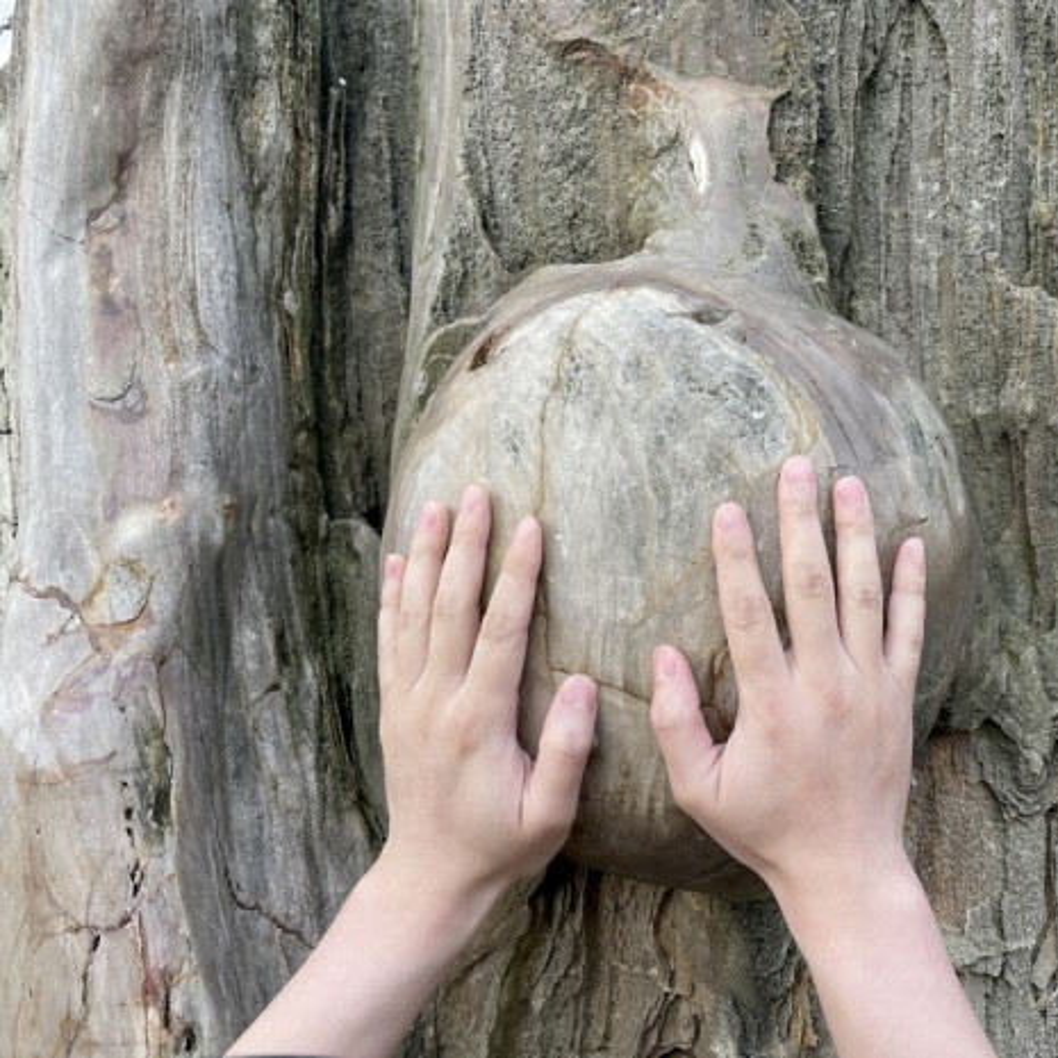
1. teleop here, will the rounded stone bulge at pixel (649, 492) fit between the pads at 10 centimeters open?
No.
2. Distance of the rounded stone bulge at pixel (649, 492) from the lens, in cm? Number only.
93.1
